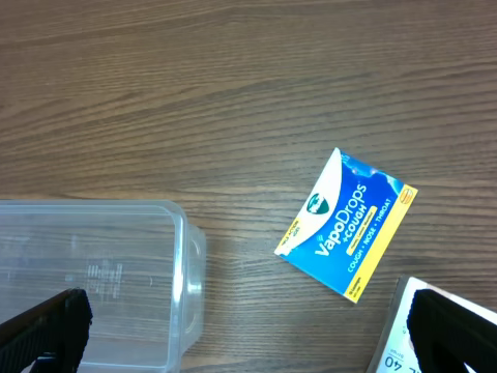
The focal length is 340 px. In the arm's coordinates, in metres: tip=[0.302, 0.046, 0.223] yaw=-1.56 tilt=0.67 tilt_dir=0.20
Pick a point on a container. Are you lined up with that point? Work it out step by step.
Container: at (6, 252)
Going straight down, the gripper lands at: (282, 276)
Error right in the image ≈ -0.310 m
Error up in the image ≈ 0.022 m
Image right, in the arm's axes = (cos(yaw), sin(yaw)) = (cos(-1.56), sin(-1.56)) = (0.011, -1.000)
Image up, in the arm's axes = (-sin(yaw), cos(yaw)) = (1.000, 0.011)
Move = error right * image right + error up * image up = -0.310 * (0.011, -1.000) + 0.022 * (1.000, 0.011) = (0.019, 0.310) m
Target = tip + move = (0.302, 0.046) + (0.019, 0.310) = (0.321, 0.356) m
Distance to move = sqrt(0.019^2 + 0.310^2) = 0.311 m
Lined up (within 0.02 m)? 0.311 >= 0.02, so no
